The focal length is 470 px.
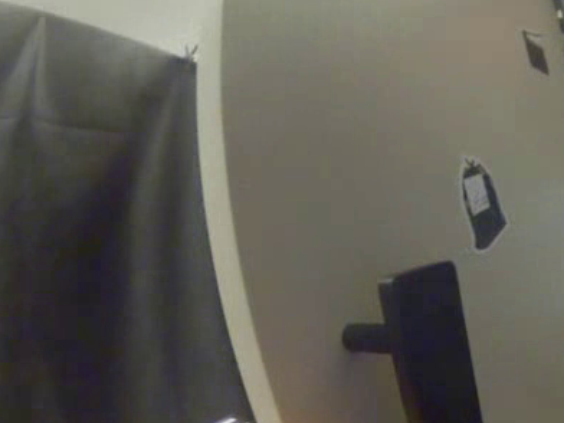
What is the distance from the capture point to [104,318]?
0.880 m

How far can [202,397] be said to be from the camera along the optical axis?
0.932 metres

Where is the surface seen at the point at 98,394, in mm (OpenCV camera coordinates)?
(-400, 372, 828)

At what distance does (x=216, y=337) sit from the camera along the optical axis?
0.993 meters

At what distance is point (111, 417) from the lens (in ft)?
2.715

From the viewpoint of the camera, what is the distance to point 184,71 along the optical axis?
43.66 inches

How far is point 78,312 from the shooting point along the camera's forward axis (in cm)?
85.3

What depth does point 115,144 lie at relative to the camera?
0.970 meters

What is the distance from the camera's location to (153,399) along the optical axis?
88.1cm

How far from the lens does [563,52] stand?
336 mm

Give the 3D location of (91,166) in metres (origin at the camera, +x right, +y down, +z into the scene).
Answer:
(-0.410, -0.117, 0.928)

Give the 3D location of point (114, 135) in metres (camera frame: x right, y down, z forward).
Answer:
(-0.377, -0.189, 0.970)
